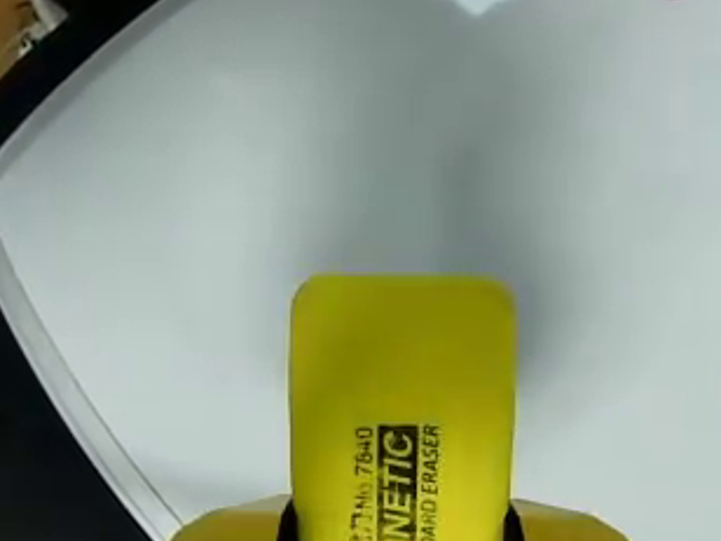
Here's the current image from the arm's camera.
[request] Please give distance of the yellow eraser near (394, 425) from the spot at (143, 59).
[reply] Roughly 20.6 cm in a straight line.
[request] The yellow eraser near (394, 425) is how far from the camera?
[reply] It's about 9.0 cm away.
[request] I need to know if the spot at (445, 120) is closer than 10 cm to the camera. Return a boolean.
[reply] false
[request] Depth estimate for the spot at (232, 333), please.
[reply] Approximately 18.4 cm.
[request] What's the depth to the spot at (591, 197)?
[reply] Around 18.4 cm.
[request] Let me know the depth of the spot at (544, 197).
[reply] 18.5 cm.
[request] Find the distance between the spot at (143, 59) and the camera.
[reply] Its depth is about 20.5 cm.
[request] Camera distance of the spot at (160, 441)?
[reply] About 18.0 cm from the camera.
